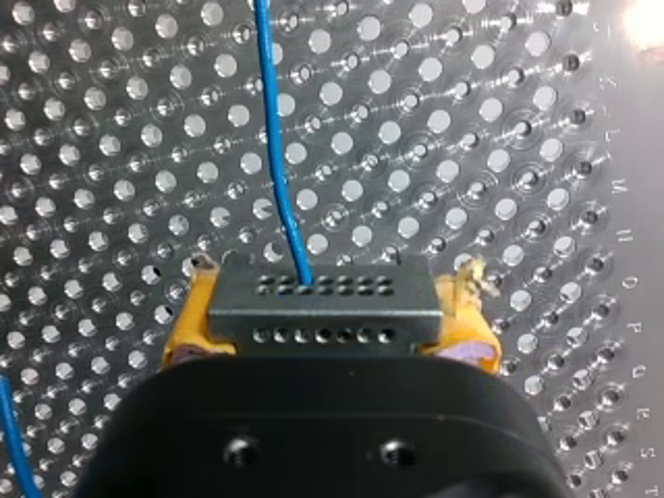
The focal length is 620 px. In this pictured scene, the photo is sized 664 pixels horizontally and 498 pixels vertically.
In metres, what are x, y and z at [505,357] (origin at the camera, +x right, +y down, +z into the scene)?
(0.076, 0.048, 0.275)

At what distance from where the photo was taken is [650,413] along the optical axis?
273 mm

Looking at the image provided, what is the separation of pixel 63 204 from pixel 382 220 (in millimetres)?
147

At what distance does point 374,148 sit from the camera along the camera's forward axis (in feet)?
0.85

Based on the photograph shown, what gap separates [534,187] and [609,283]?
5.1 cm

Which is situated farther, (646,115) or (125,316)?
(125,316)

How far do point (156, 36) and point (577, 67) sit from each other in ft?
0.55

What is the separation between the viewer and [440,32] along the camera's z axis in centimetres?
24.3

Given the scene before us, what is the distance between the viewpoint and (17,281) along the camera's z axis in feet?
0.99

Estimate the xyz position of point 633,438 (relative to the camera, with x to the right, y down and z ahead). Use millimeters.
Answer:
(133, 84, 277)

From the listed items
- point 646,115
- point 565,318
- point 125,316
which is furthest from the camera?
point 125,316

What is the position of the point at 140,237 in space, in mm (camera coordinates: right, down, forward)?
(-88, -5, 285)

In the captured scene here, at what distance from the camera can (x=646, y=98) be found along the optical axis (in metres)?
0.24

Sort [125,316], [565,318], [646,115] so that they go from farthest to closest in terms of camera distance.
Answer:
[125,316], [565,318], [646,115]

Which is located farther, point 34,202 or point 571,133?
point 34,202

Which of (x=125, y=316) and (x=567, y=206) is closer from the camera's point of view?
(x=567, y=206)

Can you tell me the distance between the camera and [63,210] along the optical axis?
285 mm

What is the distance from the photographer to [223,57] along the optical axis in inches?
10.11

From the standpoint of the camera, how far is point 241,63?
256 mm

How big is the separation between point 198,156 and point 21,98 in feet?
0.27

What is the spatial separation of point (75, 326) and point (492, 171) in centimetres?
20.8

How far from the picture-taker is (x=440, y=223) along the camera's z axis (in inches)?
10.33

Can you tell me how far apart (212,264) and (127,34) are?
0.10 m
